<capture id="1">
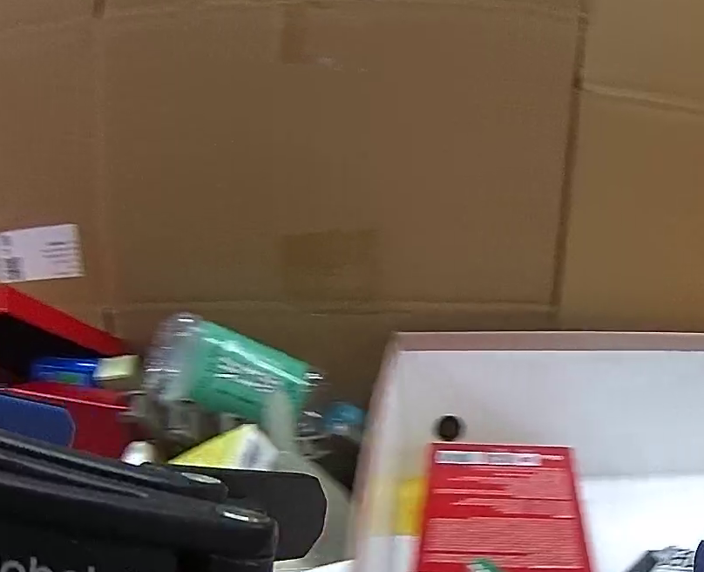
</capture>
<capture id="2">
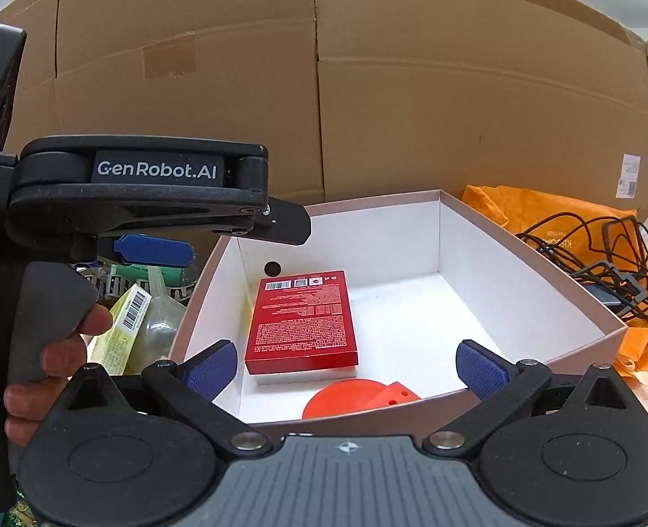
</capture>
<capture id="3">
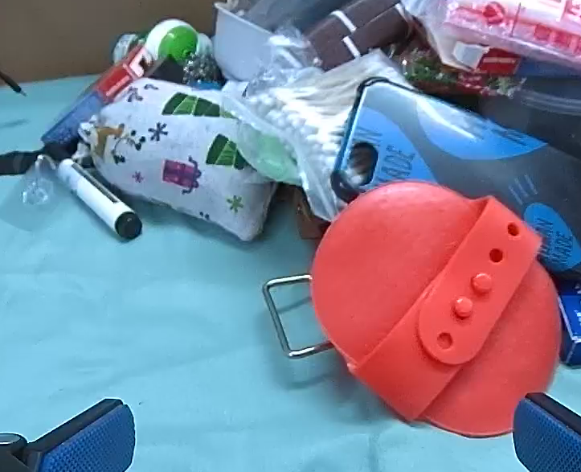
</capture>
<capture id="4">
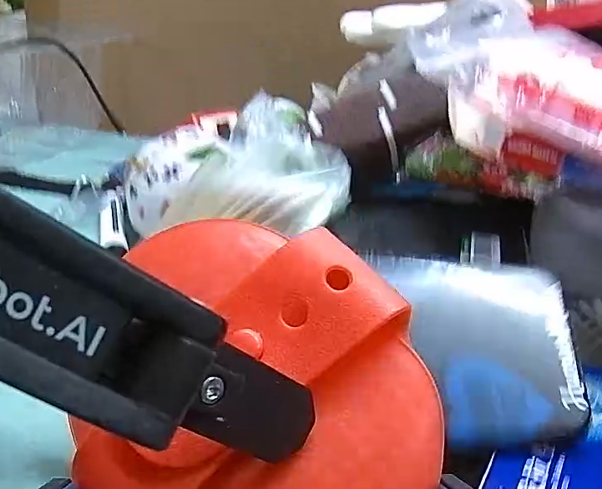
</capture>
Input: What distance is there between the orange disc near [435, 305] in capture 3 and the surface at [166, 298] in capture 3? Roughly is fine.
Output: Approximately 14 cm.
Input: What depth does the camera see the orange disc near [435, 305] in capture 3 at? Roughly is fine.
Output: Approximately 23 cm.
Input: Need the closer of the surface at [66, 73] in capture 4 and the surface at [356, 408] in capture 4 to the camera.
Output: The surface at [356, 408] in capture 4.
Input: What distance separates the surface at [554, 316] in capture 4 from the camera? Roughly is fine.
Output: Approximately 20 cm.
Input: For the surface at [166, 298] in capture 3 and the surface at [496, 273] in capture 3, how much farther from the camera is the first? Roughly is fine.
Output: Approximately 7 cm.
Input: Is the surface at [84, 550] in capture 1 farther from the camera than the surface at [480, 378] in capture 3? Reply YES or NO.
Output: NO.
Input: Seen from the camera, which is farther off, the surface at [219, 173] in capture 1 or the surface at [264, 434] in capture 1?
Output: The surface at [219, 173] in capture 1.
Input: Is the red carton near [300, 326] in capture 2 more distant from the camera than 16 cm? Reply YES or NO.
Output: YES.
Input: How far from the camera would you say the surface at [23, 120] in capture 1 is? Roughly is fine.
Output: Approximately 45 cm.
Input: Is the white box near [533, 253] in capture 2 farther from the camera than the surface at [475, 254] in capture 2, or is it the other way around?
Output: The surface at [475, 254] in capture 2.
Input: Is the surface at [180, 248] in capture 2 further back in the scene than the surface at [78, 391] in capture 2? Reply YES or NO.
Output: YES.
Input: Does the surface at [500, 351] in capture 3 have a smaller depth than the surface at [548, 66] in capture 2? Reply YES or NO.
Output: YES.
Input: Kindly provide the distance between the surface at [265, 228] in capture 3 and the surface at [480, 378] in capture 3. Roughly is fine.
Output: Approximately 16 cm.
